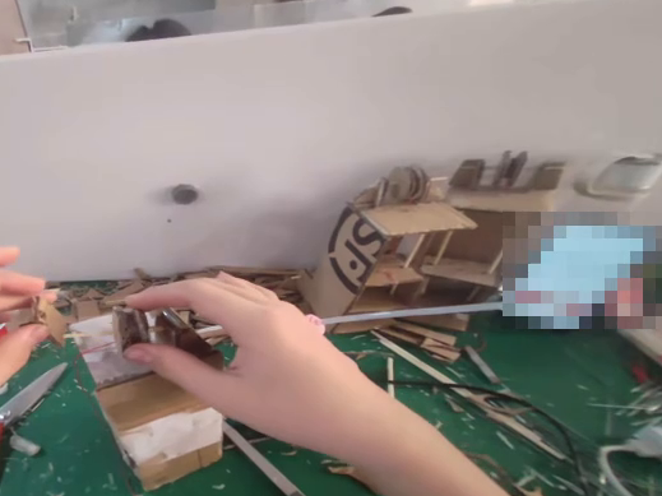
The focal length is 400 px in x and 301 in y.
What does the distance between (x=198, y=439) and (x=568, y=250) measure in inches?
22.19

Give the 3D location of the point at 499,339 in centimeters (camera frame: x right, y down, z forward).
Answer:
(18.1, 14.6, 58.8)

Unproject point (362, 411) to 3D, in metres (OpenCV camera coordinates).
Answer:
(0.014, 0.089, 0.179)

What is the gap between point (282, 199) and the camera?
21.38 inches

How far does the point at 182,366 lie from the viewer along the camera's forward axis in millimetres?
170

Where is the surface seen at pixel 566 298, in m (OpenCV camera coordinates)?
(0.264, 0.089, 0.662)

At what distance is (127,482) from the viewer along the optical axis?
282 mm

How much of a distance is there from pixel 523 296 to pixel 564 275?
0.230 feet

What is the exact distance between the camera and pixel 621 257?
2.349 ft

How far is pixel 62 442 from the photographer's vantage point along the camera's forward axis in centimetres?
29.9

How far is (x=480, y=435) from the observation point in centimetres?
43.7

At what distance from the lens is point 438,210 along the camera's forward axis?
47.9 centimetres

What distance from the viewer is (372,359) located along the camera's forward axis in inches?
20.05

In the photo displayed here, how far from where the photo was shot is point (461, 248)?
601 millimetres

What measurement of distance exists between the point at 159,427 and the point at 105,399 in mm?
71
